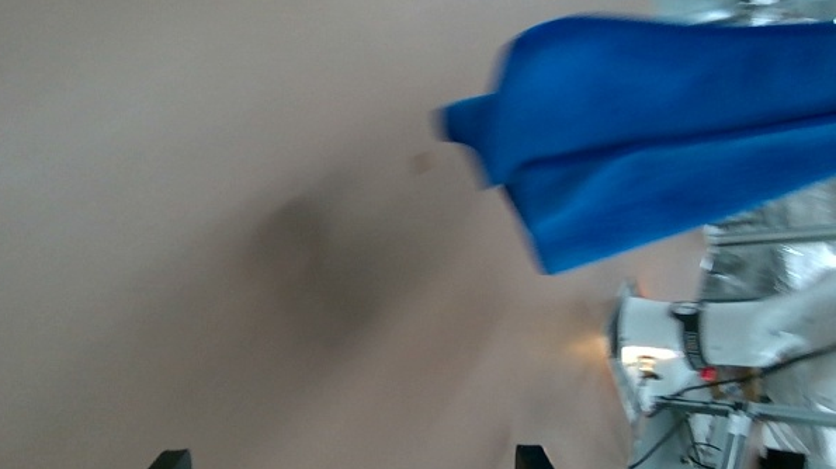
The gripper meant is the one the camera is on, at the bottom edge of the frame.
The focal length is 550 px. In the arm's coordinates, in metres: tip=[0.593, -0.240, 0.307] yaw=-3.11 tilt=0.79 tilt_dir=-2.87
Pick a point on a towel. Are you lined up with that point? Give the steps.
Towel: at (625, 132)
Going straight down, the gripper lands at: (72, 369)
Gap right in the picture: about 0.217 m
Gap up in the picture: about 0.145 m
Picture right, in the arm's axes = (cos(yaw), sin(yaw)) = (cos(-3.11), sin(-3.11)) = (-1.000, -0.032)
Picture up, in the arm's axes = (-sin(yaw), cos(yaw)) = (0.032, -1.000)
Move = gap right * picture right + gap up * picture up = 0.217 * (-1.000, -0.032) + 0.145 * (0.032, -1.000) = (-0.212, -0.152) m
New position = tip + move = (0.593, -0.240) + (-0.212, -0.152) = (0.381, -0.392) m
Length of the move = sqrt((-0.212)^2 + (-0.152)^2) = 0.261 m
Lined up (within 0.02 m)? 0.261 >= 0.02, so no
